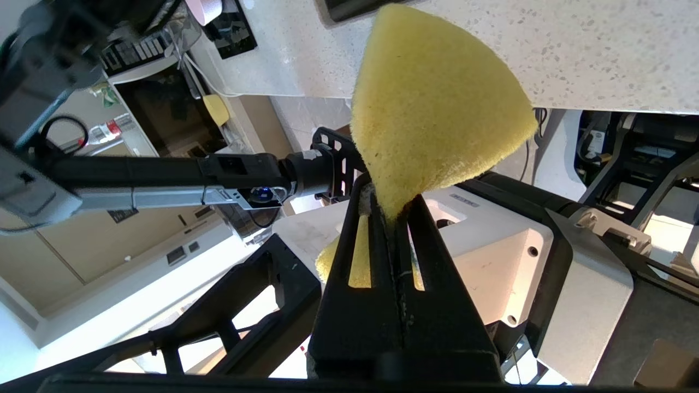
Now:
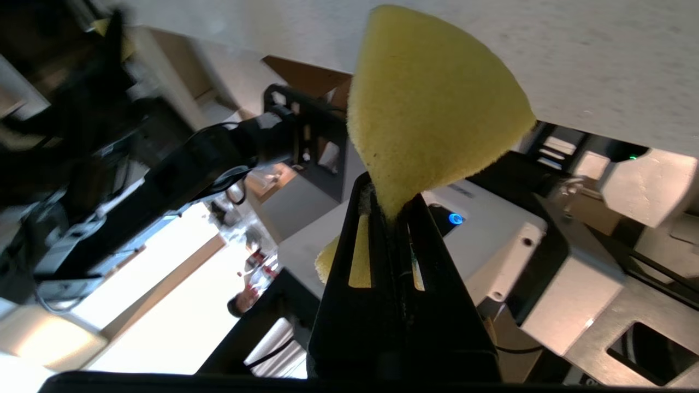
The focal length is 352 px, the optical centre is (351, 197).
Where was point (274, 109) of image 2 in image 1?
[318, 147]
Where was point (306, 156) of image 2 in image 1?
[341, 188]
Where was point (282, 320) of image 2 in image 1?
[271, 287]
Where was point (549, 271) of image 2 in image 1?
[557, 283]
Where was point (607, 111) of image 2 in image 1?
[556, 83]
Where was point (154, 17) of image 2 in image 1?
[241, 84]
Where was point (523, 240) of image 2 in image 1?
[529, 249]
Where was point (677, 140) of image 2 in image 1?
[620, 99]
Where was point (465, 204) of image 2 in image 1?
[468, 212]
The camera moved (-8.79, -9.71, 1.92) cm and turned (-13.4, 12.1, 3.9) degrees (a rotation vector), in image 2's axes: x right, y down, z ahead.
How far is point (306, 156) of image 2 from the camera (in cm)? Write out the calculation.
Same point in image 1: (341, 188)
Lens distortion: small
With the camera's turn undone = (341, 188) rotated by (13.4, -12.1, -3.9) degrees = (259, 105)
Parallax in y = 105 - 156 = -51 px
Pixels from centre = 105 - 197 = -92 px
Depth = (focal length * move down - pixels from centre * move ahead) / parallax = (352 * (-9.71) - (-92) * 1.92) / (-51) = (-3417.92 - (-176.64)) / (-51) = -3241.28 / (-51) = 63.6 cm
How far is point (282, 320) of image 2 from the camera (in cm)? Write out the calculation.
Same point in image 1: (271, 287)
Lens distortion: small
With the camera's turn undone = (271, 287) rotated by (13.4, -12.1, -3.9) degrees = (196, 214)
Parallax in y = 214 - 320 = -106 px
Pixels from centre = 214 - 197 = 17 px
Depth = (focal length * move down - pixels from centre * move ahead) / parallax = (352 * (-9.71) - 17 * 1.92) / (-106) = (-3417.92 - 32.64) / (-106) = -3450.56 / (-106) = 32.6 cm
